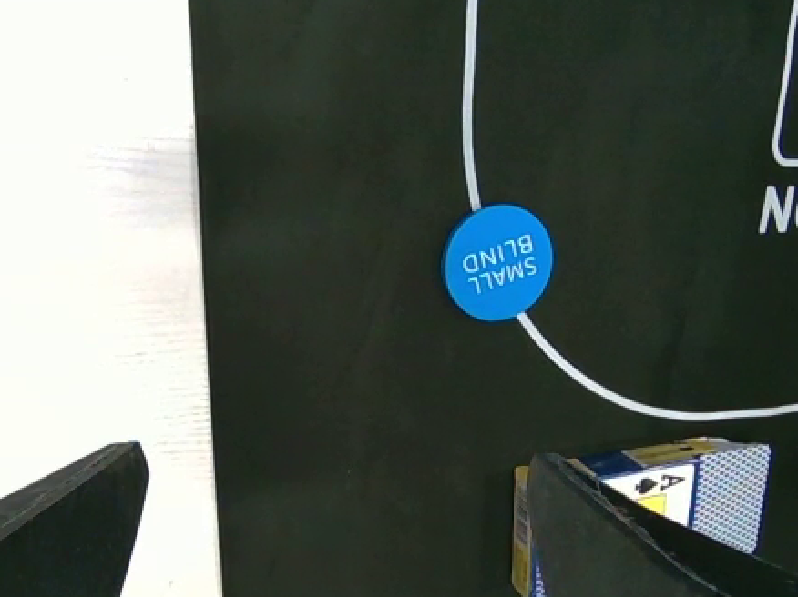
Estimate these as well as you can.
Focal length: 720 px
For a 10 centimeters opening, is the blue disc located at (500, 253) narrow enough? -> Yes.
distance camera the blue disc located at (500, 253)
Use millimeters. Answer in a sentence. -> The range from the camera to the blue disc located at (500, 253) is 308 millimeters.
